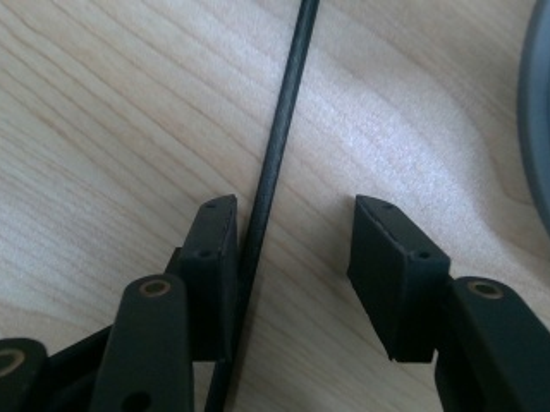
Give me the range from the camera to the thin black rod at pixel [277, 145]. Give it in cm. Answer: I'd say 10.7 cm.
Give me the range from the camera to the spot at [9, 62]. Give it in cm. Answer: I'd say 10.5 cm.
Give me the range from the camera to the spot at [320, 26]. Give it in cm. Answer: I'd say 10.6 cm.
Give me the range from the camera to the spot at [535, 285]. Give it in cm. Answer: I'd say 11.3 cm.
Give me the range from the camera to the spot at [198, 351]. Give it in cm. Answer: I'd say 7.4 cm.
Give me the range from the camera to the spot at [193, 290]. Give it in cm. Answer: I'd say 6.9 cm.
